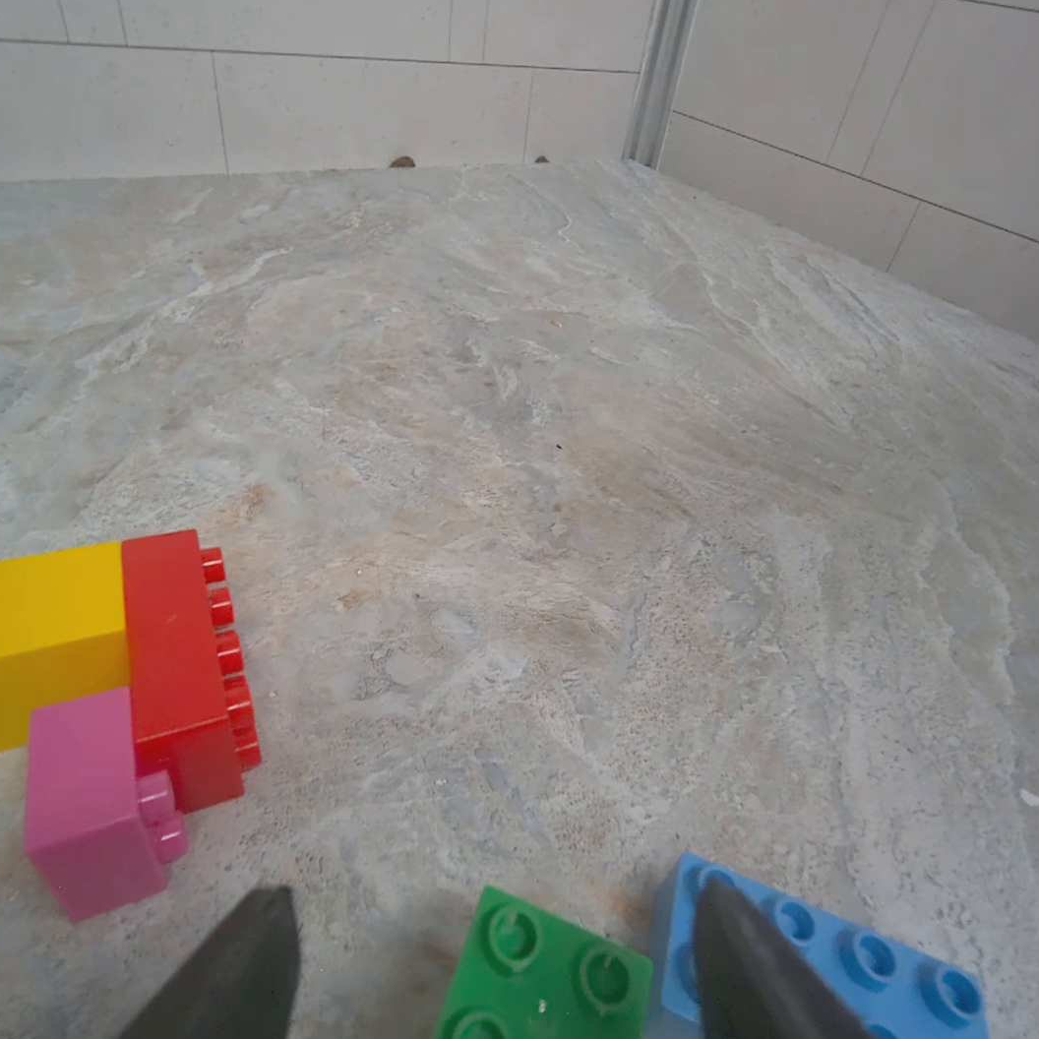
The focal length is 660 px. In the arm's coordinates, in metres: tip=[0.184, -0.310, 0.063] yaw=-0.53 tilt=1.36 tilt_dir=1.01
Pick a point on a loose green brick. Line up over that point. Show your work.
Loose green brick: at (535, 1008)
Where the gripper would land: (478, 977)
Error right in the picture ≈ 0.009 m
Error up in the picture ≈ -0.004 m
Picture right, in the arm's axes = (cos(yaw), sin(yaw)) = (cos(-0.53), sin(-0.53)) = (0.863, -0.506)
Picture up, in the arm's axes = (-sin(yaw), cos(yaw)) = (0.506, 0.863)
Move = error right * picture right + error up * picture up = 0.009 * (0.863, -0.506) + (-0.004) * (0.506, 0.863) = (0.006, -0.008) m
Target = tip + move = (0.184, -0.310) + (0.006, -0.008) = (0.190, -0.318) m
Distance to move = sqrt(0.006^2 + (-0.008)^2) = 0.010 m
Already lined up (within 0.02 m)? 0.010 < 0.02, so yes
